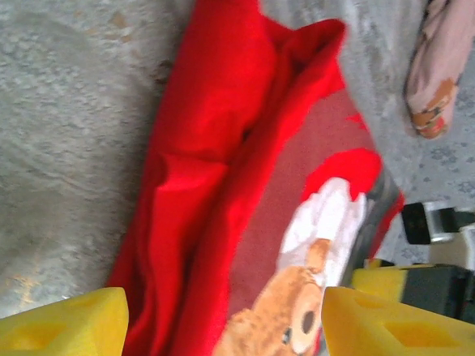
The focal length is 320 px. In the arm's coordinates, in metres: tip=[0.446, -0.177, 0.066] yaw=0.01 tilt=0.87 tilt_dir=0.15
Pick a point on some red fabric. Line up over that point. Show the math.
Red fabric: pixel (249, 77)
Where the gripper would land: (164, 270)
Error right in the picture ≈ 0.042 m
Error up in the picture ≈ 0.063 m
Picture right, in the arm's axes = (cos(yaw), sin(yaw)) = (cos(0.01), sin(0.01)) = (1.000, 0.010)
Picture up, in the arm's axes = (-sin(yaw), cos(yaw)) = (-0.010, 1.000)
Move = error right × picture right + error up × picture up = 0.042 × (1.000, 0.010) + 0.063 × (-0.010, 1.000) = (0.041, 0.063) m
Target = tip + move = (0.446, -0.177) + (0.041, 0.063) = (0.487, -0.114) m
Distance to move = √(0.041² + 0.063²) = 0.075 m
Already lined up (within 0.02 m)? 0.075 ≥ 0.02, so no
